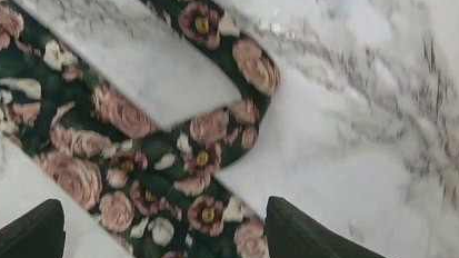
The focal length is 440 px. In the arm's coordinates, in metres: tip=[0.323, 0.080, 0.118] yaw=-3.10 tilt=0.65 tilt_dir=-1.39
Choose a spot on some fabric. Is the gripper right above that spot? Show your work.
Fabric: at (138, 175)
Where the gripper would land: (188, 145)
Gap right in the picture ~ -0.030 m
Gap up in the picture ~ -0.019 m
Picture right, in the arm's axes = (cos(yaw), sin(yaw)) = (cos(-3.10), sin(-3.10)) = (-0.999, -0.042)
Picture up, in the arm's axes = (-sin(yaw), cos(yaw)) = (0.042, -0.999)
Move = gap right * picture right + gap up * picture up = -0.030 * (-0.999, -0.042) + (-0.019) * (0.042, -0.999) = (0.029, 0.020) m
Target = tip + move = (0.323, 0.080) + (0.029, 0.020) = (0.352, 0.100) m
Length of the move = sqrt(0.029**2 + 0.020**2) = 0.035 m
Lined up (within 0.02 m)? 0.035 >= 0.02, so no
